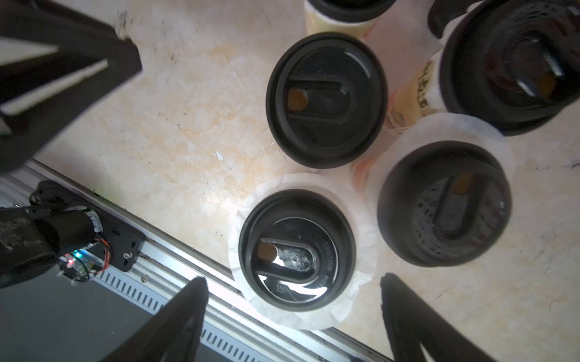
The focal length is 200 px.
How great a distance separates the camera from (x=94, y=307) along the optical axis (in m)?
0.37

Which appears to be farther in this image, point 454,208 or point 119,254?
point 119,254

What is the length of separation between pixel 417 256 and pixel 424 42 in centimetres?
30.3

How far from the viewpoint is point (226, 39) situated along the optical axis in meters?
0.32

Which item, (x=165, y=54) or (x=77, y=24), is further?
(x=165, y=54)

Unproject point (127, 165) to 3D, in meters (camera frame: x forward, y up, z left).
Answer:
(0.345, 0.020, 0.281)

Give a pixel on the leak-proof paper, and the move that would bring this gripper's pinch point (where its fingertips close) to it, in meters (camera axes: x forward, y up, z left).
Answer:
[276,316], offset (0.070, -0.055, 0.013)

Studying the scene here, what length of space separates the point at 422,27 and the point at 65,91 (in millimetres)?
397

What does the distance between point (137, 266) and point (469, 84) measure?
0.49 meters

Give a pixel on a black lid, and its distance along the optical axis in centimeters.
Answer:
(297, 250), 14.5 centimeters

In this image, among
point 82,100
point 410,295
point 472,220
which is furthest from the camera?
point 472,220

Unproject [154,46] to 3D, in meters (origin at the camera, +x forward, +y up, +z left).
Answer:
(0.323, 0.195, 0.219)

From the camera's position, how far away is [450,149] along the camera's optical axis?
5.29 inches

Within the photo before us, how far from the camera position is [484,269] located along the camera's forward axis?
1.079 feet

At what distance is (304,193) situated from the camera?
15.4 centimetres

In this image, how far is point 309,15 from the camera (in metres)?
0.18

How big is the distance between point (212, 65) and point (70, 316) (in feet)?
1.64

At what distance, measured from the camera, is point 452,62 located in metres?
0.14

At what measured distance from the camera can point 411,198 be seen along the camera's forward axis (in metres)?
0.13
